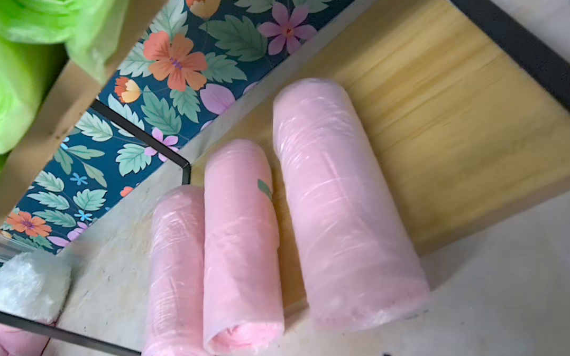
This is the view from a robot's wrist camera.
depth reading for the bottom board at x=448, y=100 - 21.6 cm
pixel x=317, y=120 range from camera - 21.0 cm
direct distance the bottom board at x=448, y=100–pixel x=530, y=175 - 6.1 cm
